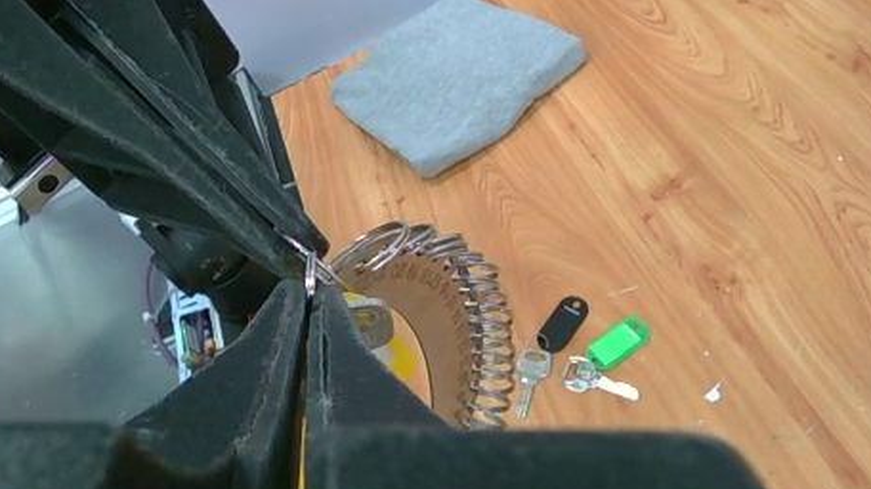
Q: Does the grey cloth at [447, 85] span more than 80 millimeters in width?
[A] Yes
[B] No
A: [A]
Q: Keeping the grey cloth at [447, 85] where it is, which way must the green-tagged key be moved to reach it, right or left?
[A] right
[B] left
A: [B]
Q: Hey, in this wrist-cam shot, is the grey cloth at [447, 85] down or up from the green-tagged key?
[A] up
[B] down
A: [A]
